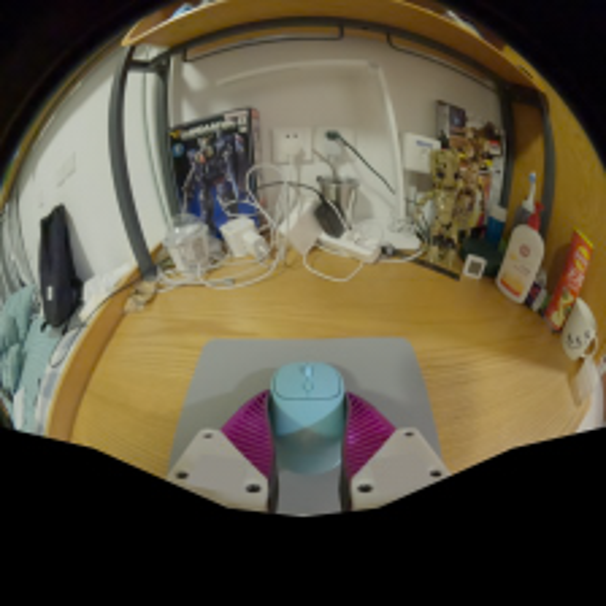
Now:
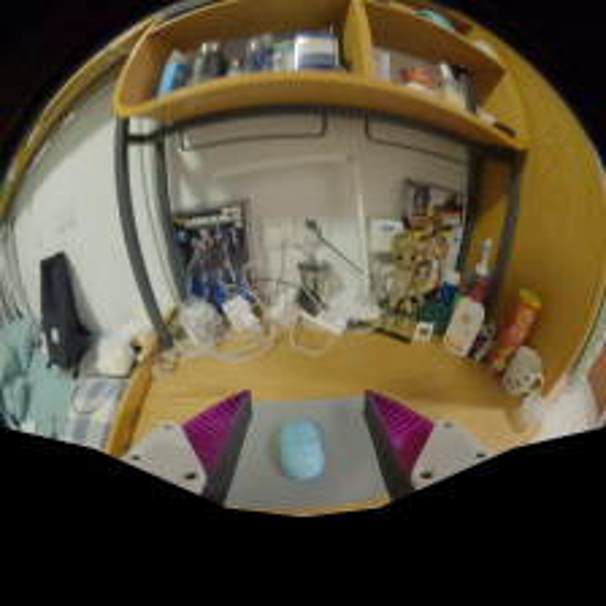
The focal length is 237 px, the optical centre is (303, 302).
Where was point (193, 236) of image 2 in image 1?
[190, 148]
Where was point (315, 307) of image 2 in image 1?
[338, 221]
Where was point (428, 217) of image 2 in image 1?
[468, 139]
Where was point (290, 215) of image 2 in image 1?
[307, 125]
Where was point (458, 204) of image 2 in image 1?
[496, 134]
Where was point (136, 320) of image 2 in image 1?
[129, 263]
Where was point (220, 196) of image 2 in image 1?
[224, 107]
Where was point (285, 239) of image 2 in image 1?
[301, 151]
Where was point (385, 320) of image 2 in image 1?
[426, 250]
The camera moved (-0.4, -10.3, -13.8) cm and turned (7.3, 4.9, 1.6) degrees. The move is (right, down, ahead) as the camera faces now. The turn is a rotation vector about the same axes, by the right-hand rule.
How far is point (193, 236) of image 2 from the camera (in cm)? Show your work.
In image 1: (190, 148)
Lens distortion: too large to triangulate
Depth by eye: about 52.2 cm
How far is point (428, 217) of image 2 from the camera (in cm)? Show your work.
In image 1: (468, 139)
Lens distortion: too large to triangulate
Depth by eye: about 53.2 cm
